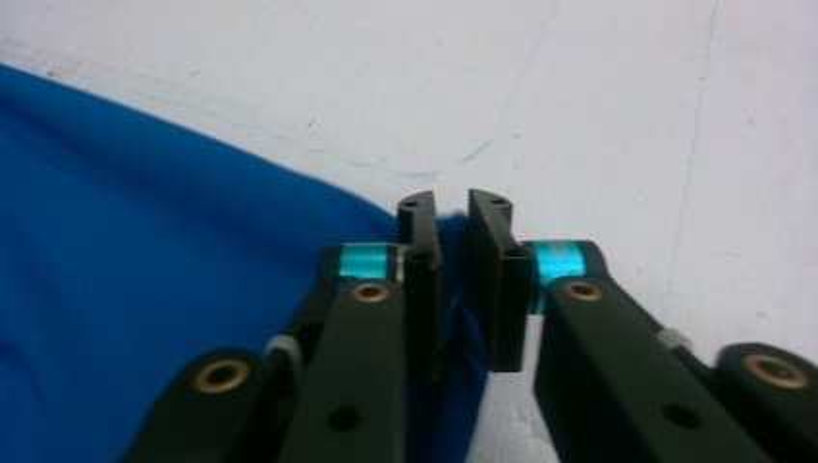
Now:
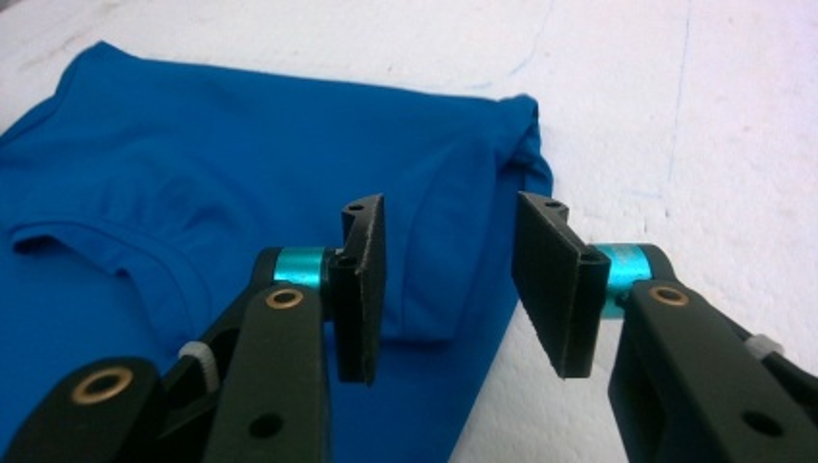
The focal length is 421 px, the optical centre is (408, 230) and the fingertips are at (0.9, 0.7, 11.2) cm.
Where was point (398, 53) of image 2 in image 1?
[326, 98]
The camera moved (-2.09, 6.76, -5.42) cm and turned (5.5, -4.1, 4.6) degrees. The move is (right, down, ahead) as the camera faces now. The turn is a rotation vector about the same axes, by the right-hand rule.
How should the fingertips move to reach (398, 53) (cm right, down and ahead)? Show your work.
Same point in image 1: (326, 98)
Lens distortion: small
Without the rotation = (326, 98) rotated by (-5.5, 4.1, -4.6) degrees = (350, 148)
Disparity in y = 148 - 53 = 95 px
Pixels from centre = 148 - 230 = -82 px
Depth = (focal length × move down - pixels from centre × move ahead) / disparity = (421 × 6.76 - (-82) × (-5.42)) / 95 = (2845.96 - 444.44) / 95 = 2401.52 / 95 = 25.3 cm
Right of the camera = (x - centre x) × depth / focal length = (398 - 408) × 25.3 / 421 = -0.6 cm
Down from the camera = (y - centre y) × depth / focal length = (53 - 230) × 25.3 / 421 = -10.6 cm
From the fingertips = (right, down, depth) - fingertips = (-0.6, -10.6, 25.3) - (0.9, 0.7, 11.2) = (-1.5, -11.3, 14.1) cm
Would the fingertips close on that exact spot? no
